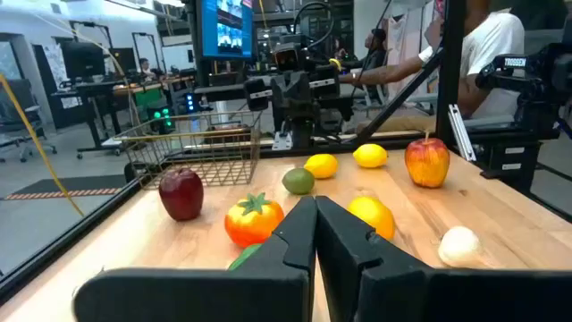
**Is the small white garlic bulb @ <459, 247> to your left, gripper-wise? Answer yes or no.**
no

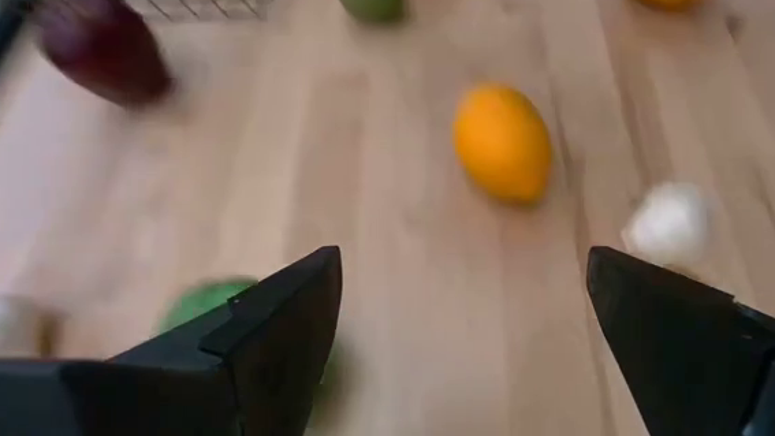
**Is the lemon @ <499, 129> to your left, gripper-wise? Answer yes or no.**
no

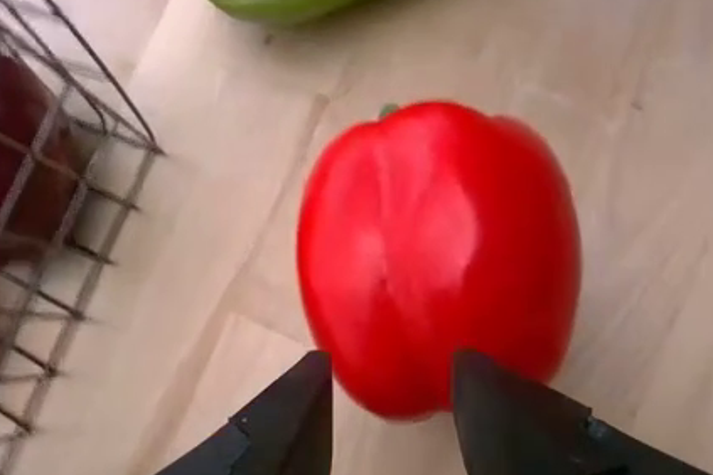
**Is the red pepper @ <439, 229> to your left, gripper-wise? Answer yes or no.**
no

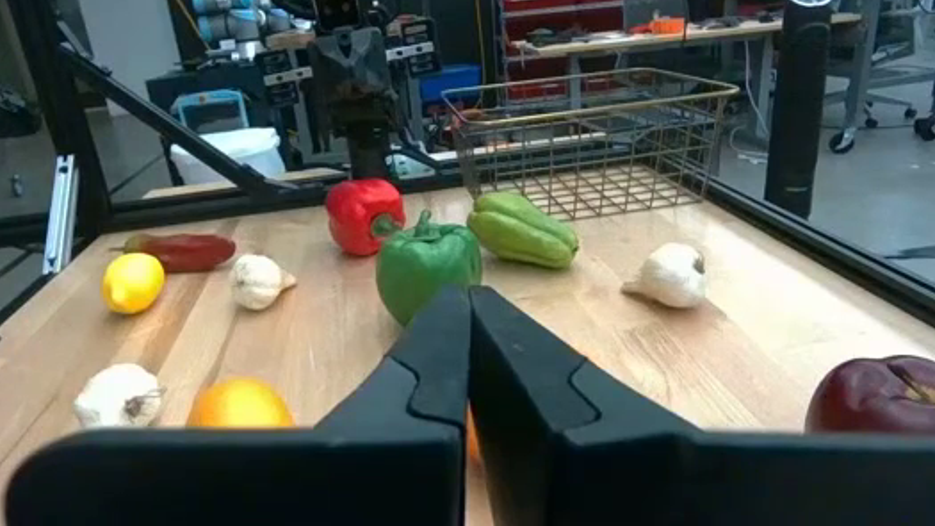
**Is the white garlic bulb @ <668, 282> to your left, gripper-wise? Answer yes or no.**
no

